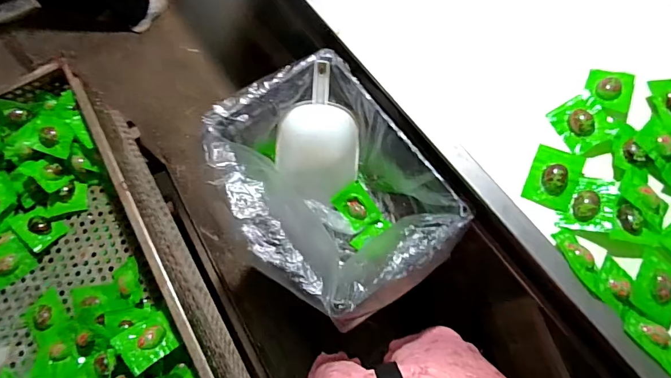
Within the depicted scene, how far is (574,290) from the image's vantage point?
0.616m

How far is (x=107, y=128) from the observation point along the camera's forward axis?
895 mm

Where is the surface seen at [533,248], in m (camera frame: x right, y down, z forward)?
(0.308, 0.093, 0.635)

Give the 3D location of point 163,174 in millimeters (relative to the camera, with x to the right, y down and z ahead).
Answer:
(-571, -49, 1341)

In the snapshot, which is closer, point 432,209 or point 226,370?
point 226,370

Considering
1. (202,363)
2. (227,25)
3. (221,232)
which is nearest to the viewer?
(202,363)

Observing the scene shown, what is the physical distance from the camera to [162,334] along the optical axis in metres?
0.730

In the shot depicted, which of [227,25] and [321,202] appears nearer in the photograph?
[321,202]

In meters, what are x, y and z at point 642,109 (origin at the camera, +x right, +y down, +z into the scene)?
(0.558, -0.144, 0.743)

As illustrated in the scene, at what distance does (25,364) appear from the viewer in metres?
0.811

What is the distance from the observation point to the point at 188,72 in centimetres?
171.3

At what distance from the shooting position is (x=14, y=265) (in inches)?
33.92

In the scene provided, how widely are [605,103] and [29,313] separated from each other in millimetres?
1205

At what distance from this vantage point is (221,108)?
78.2 cm

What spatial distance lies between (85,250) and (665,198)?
3.714ft

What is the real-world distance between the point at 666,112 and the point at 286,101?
713 millimetres

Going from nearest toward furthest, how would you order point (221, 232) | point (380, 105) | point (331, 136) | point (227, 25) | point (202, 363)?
point (202, 363), point (380, 105), point (331, 136), point (221, 232), point (227, 25)

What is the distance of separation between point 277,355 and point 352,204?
580 millimetres

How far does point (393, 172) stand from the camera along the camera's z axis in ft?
2.756

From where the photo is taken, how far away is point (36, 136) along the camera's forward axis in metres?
0.889

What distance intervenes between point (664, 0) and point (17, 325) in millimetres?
1505

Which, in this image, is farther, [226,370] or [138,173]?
[138,173]

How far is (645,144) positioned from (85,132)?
3.632 feet
